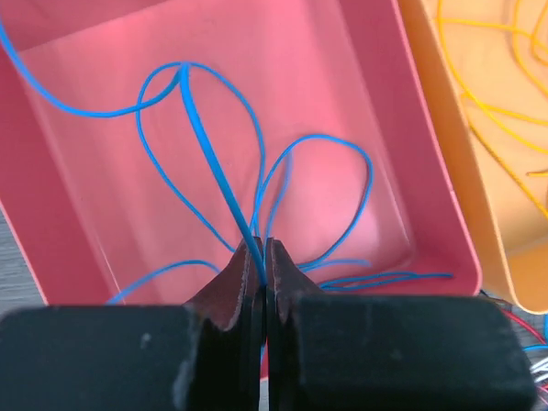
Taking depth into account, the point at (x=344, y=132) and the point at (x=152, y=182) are 11.3 cm apart.
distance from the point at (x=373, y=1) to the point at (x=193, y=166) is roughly 12.3 cm
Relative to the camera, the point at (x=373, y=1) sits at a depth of 16.3 cm.
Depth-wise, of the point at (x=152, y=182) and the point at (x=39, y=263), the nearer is the point at (x=39, y=263).
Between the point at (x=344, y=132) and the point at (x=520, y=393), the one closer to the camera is the point at (x=520, y=393).
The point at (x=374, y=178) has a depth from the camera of 21.2 cm.
